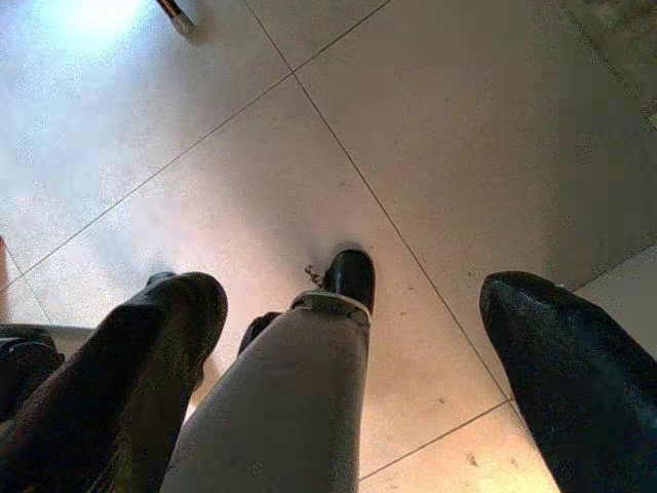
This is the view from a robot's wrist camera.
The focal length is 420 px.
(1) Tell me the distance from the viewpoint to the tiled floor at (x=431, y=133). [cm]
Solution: Around 58.1 cm.
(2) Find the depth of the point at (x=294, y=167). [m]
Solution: Around 0.615 m.
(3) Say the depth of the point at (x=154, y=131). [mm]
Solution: Around 643 mm.
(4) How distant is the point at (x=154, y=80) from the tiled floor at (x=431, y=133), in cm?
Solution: Around 42.6 cm.
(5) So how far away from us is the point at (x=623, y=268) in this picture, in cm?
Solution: Around 56.2 cm.
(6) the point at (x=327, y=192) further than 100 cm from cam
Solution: Nope.
